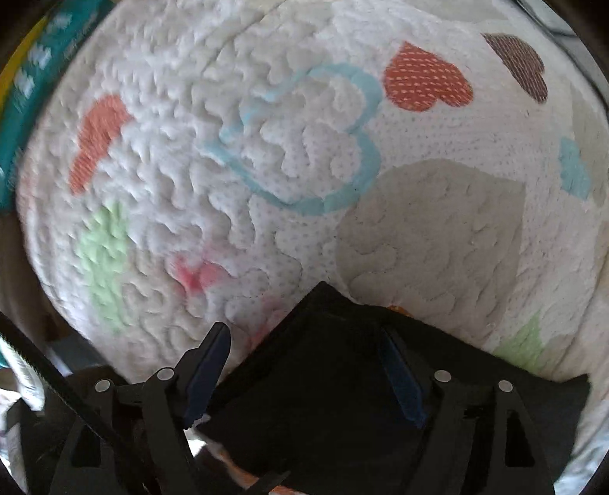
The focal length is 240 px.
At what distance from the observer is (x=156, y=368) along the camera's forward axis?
125 millimetres

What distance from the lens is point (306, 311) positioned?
11.2cm

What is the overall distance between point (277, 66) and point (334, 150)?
0.217 feet

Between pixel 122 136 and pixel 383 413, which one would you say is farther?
pixel 122 136

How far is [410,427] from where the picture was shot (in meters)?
0.097

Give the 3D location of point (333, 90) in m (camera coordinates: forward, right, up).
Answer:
(0.109, 0.016, 0.086)

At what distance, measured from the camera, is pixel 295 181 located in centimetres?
11.5

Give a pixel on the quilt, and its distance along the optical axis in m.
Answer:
(305, 150), 0.113 m

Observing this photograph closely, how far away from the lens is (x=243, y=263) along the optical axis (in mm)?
117

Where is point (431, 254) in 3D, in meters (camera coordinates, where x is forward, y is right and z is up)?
(0.108, 0.064, -0.003)

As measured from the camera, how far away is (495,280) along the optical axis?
103mm

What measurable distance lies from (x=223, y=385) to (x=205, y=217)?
0.094 m

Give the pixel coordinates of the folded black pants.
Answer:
[344, 402]

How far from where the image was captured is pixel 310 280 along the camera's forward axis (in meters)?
0.115

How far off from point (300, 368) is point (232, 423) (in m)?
0.061

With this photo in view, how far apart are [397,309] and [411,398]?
51 mm

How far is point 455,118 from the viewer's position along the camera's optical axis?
101 millimetres
